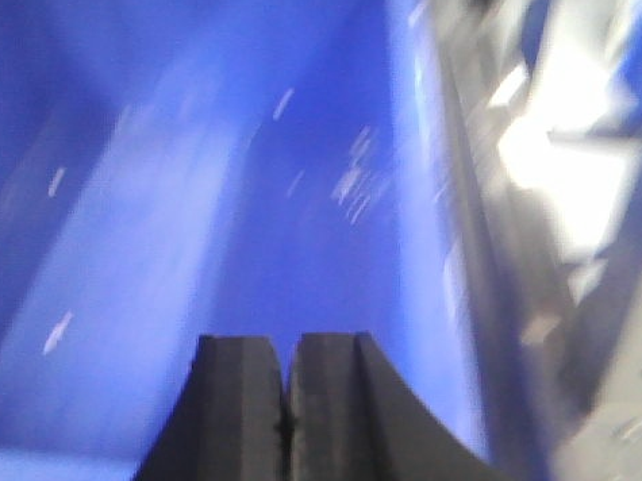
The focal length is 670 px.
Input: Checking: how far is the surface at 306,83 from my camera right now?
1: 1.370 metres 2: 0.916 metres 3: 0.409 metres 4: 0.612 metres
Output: 4
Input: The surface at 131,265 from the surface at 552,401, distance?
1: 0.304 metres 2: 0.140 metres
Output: 1
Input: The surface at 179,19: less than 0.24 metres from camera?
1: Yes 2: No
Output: 2
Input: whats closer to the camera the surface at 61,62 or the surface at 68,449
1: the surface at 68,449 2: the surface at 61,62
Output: 1
